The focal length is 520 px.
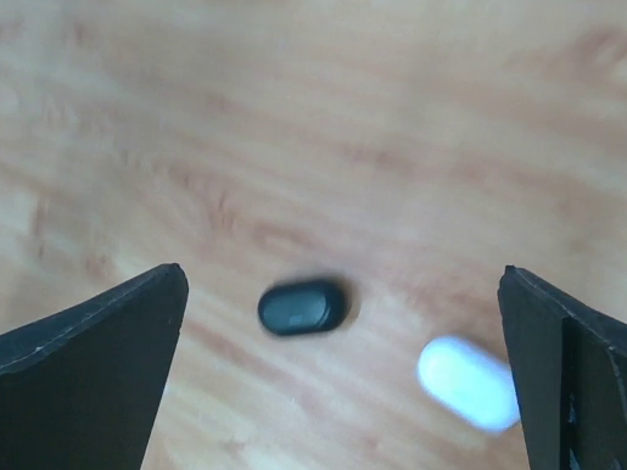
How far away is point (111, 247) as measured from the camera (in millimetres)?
473

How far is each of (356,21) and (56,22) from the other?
1.057 feet

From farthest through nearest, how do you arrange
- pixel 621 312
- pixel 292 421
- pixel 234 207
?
pixel 234 207 → pixel 292 421 → pixel 621 312

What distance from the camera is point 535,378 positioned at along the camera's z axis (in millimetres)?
113

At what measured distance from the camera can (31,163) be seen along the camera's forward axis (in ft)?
1.73

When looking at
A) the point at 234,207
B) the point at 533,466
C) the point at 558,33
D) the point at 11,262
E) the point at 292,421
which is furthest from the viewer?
the point at 11,262

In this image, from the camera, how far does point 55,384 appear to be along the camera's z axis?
0.09 meters

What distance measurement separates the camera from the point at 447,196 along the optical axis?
1.136 feet

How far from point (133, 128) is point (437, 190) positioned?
28.1 cm

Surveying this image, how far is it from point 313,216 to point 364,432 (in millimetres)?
156

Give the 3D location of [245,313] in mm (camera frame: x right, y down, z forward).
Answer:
(-51, 60, 409)

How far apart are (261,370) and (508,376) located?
7.15 inches

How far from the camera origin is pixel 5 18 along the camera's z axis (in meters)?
0.56

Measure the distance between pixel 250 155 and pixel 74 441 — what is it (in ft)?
1.10

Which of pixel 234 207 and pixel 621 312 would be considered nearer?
pixel 621 312

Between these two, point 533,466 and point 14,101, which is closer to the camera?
point 533,466

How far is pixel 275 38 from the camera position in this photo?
1.360ft

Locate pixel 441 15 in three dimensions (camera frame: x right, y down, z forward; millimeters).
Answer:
(90, -155, 356)

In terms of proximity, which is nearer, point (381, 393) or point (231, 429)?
point (381, 393)

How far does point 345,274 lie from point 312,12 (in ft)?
0.67

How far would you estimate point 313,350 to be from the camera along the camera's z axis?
15.03 inches

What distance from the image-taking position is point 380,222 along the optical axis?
36.6 cm

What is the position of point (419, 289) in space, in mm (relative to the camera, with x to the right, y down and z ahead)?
(72, 37, 351)
